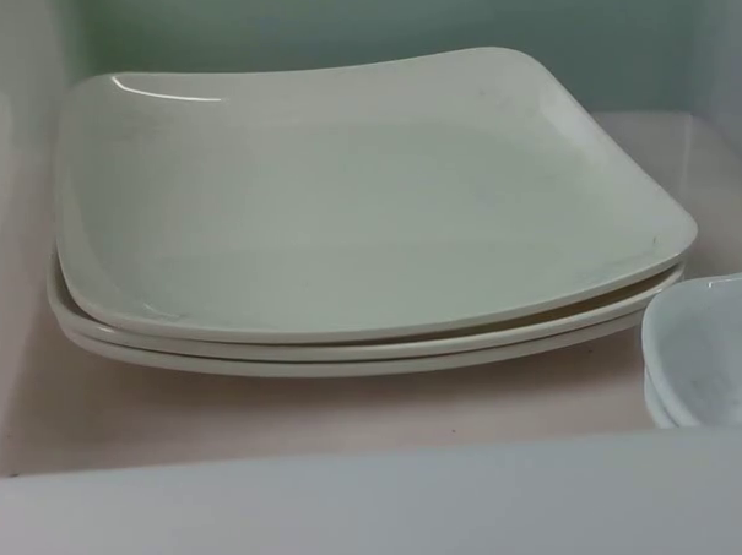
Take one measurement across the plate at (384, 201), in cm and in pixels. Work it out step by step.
True span: about 23.9 cm
Opposite edges: (58, 220), (649, 178)
Apparent span = sqrt((649 - 58)^2 + (220 - 178)^2) = 592 px
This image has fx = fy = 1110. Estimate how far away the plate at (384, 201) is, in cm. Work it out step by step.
Distance from the camera = focal length * true span / apparent span = 1110 * 23.9 / 592 = 44.8 cm
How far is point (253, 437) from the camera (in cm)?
37.8
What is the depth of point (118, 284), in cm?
39.6
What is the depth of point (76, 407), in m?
0.391
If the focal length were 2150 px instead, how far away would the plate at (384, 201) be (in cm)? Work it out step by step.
Distance from the camera = focal length * true span / apparent span = 2150 * 23.9 / 592 = 86.8 cm
